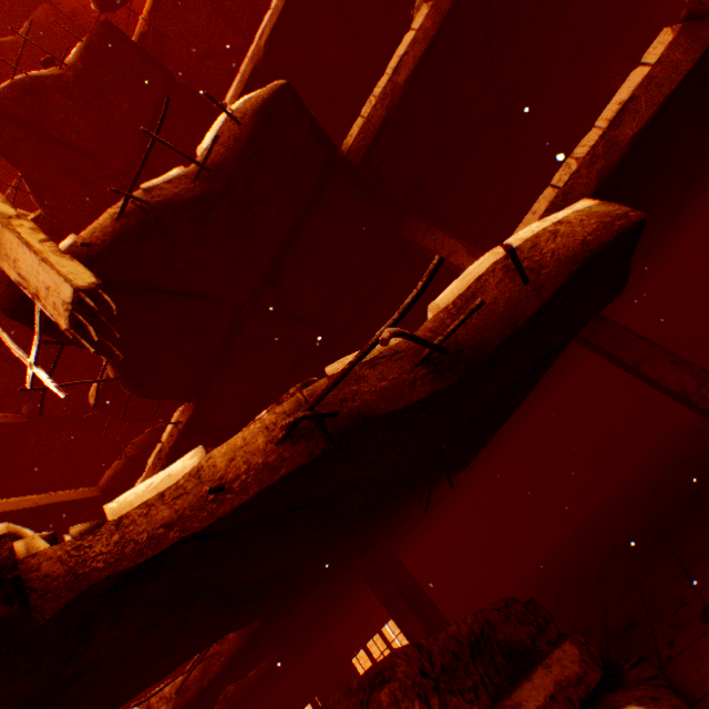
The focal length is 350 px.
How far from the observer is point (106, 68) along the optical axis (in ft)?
23.4

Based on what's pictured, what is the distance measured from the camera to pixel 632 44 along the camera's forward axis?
23.8 ft

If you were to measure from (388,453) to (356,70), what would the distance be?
27.1 ft

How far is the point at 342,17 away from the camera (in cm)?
665

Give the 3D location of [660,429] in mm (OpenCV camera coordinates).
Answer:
(8587, 2096, 9938)

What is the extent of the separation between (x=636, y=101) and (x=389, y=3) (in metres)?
6.49

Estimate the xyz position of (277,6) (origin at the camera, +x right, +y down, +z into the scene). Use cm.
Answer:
(-131, -592, 603)

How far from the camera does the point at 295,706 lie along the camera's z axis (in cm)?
1241

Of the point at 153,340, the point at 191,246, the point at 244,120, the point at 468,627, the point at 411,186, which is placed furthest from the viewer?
the point at 411,186

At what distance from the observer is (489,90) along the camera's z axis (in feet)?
18.7

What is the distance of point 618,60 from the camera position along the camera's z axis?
24.1 ft

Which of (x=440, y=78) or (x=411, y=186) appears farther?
(x=411, y=186)

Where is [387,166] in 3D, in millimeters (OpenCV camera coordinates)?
(465, -2671, 5043)

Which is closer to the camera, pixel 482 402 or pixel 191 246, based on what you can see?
pixel 482 402

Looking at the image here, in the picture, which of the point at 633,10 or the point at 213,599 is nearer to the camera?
the point at 213,599

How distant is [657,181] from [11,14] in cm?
1854

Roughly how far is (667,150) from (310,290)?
4727 mm

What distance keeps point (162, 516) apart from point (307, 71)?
8.01 meters

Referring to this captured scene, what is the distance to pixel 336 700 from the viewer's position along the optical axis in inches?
78.9

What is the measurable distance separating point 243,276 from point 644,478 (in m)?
8.93

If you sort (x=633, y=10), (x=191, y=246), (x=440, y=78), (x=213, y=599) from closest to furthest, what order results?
(x=213, y=599)
(x=191, y=246)
(x=440, y=78)
(x=633, y=10)

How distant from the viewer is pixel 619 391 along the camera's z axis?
1059 cm

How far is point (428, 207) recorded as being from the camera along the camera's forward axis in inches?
265
